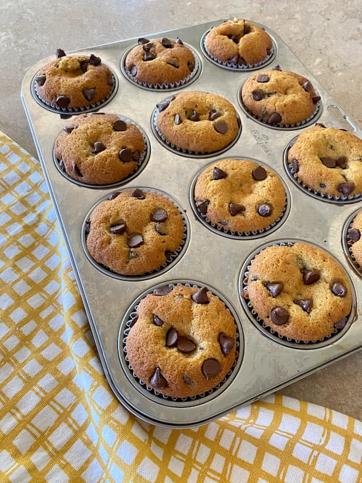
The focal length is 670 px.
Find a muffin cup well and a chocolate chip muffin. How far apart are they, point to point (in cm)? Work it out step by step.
Muffin cup well: pixel (151, 391), depth ~ 37.0 cm
Chocolate chip muffin: pixel (182, 340), depth ~ 37.6 cm
Gap in the image plane ~ 3.2 cm
Depth gap = 37.6 - 37.0 = 0.6 cm
Straight-line distance = sqrt(gap in the image plane**2 + depth gap**2) = sqrt(3.2**2 + 0.6**2) = 3.3 cm
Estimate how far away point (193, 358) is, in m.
0.370
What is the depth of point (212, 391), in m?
0.371
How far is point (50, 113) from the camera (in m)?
0.479
